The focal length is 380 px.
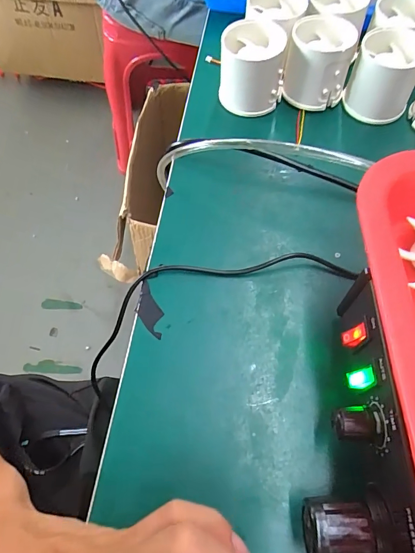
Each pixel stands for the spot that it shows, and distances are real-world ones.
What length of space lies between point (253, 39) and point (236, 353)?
0.259 meters

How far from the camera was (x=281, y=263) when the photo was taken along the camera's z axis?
0.272 meters

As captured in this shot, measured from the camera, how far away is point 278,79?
1.039 ft

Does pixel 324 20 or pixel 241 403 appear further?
pixel 324 20

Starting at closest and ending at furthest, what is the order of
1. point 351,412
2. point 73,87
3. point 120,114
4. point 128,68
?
point 351,412 < point 128,68 < point 120,114 < point 73,87

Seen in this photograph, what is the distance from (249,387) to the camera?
232mm

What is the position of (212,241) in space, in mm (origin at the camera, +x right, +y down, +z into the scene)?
(4, -25, 280)

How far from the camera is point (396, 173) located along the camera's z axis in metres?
0.184

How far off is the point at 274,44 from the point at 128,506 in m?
0.349

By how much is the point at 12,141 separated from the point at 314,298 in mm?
1536

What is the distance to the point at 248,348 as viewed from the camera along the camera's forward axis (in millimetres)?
243

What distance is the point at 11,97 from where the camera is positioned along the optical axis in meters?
1.502

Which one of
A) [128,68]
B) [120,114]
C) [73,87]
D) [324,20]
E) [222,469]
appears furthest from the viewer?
[73,87]

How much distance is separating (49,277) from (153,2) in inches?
28.92

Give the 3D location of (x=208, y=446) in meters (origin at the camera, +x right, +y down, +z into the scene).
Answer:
(0.001, 0.097, 0.219)

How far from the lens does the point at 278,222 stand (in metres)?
0.284

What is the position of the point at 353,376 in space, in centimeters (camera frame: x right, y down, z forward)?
(7.8, 5.4, 20.2)

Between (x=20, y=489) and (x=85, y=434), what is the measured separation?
0.179 m

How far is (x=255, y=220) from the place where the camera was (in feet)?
0.944

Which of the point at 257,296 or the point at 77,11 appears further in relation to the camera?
the point at 77,11

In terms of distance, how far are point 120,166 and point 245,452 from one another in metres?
1.206

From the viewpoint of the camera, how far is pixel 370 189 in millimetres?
180

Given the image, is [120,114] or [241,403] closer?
[241,403]
